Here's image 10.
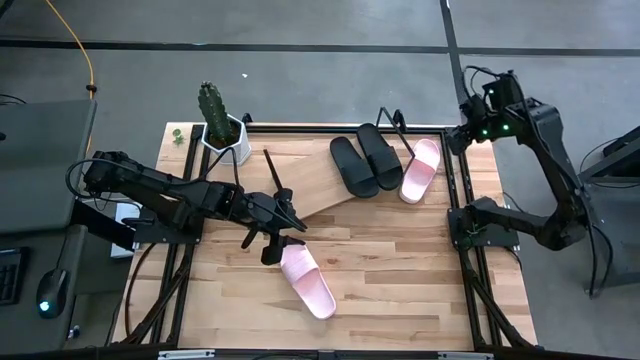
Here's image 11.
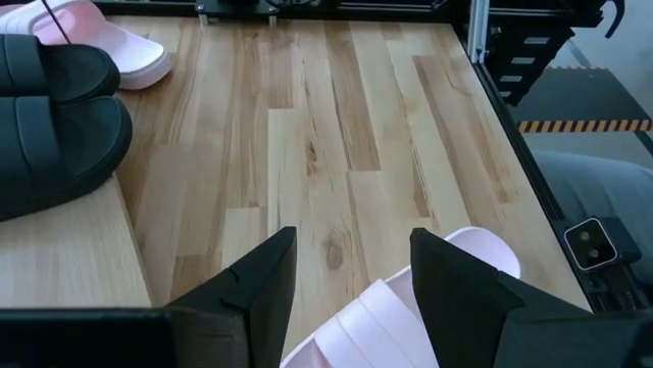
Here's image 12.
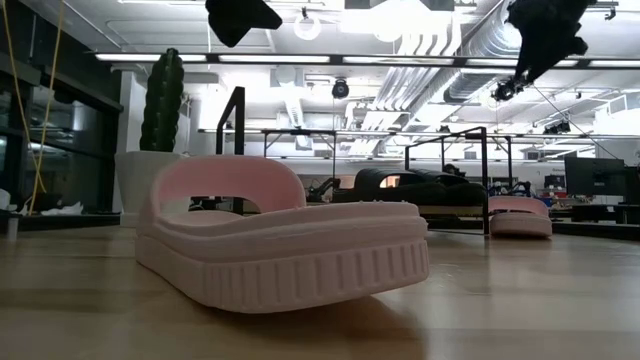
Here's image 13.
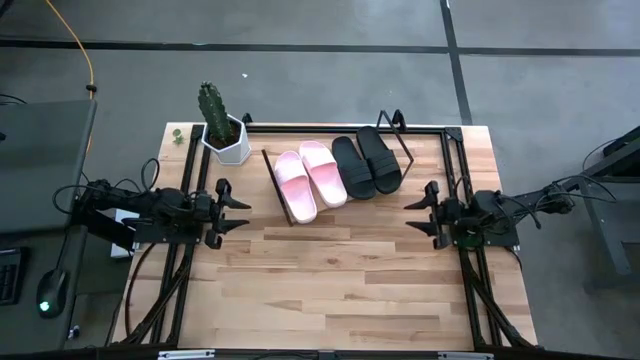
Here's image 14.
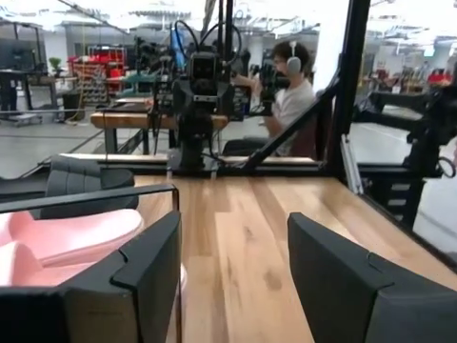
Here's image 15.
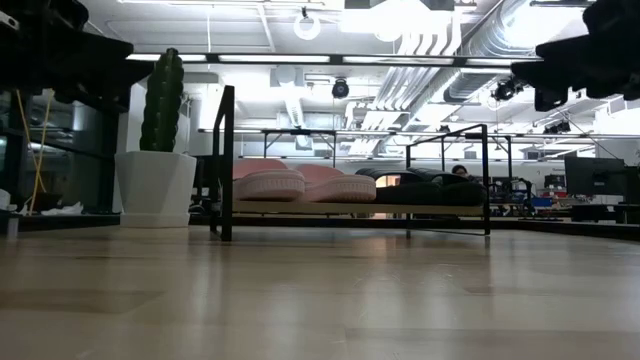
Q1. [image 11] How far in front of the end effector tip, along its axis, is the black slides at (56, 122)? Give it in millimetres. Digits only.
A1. 187

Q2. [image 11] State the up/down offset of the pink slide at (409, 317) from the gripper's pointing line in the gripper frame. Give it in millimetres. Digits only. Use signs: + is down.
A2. 119

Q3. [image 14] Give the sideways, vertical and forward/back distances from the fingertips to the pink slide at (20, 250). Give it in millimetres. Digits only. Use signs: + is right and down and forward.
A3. (-179, 100, 134)

